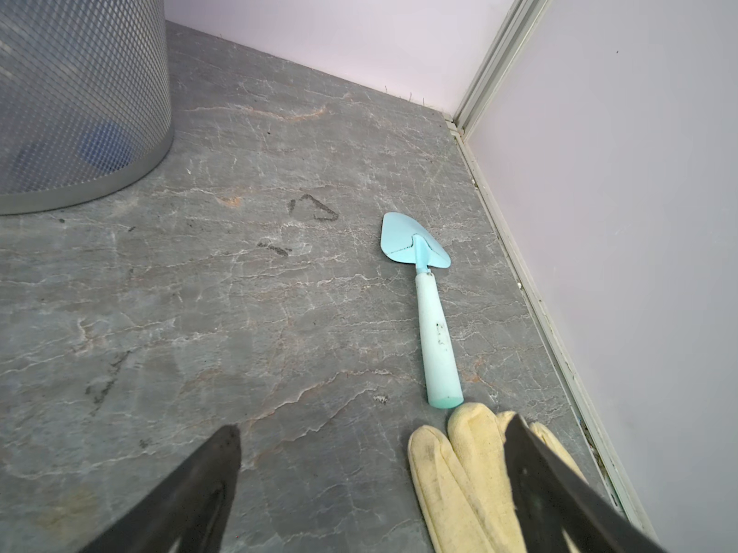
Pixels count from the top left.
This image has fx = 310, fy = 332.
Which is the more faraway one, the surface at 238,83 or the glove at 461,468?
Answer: Farther: the surface at 238,83
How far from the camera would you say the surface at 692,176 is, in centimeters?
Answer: About 27.8cm.
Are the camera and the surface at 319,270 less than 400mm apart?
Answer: Yes.
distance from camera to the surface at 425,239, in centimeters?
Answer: The surface at 425,239 sits about 30.0cm away.
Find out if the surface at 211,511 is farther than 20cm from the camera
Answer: No.
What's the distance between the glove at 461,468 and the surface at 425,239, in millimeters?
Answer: ~178mm
